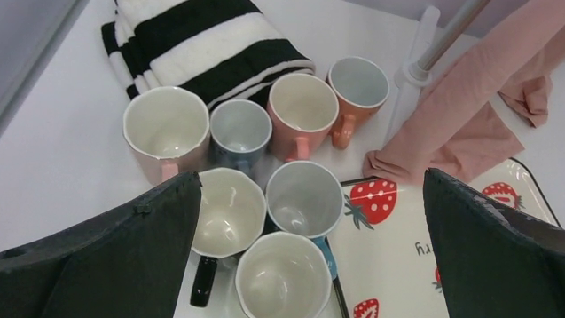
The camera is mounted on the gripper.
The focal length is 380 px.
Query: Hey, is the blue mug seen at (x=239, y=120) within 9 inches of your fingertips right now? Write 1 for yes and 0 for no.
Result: 0
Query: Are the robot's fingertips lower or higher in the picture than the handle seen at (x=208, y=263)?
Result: higher
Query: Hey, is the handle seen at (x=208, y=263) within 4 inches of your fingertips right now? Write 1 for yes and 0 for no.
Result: 0
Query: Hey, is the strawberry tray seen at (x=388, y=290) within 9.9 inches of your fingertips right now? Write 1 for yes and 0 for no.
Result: 0
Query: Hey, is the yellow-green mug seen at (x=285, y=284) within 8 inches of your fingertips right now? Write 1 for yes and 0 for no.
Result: 0
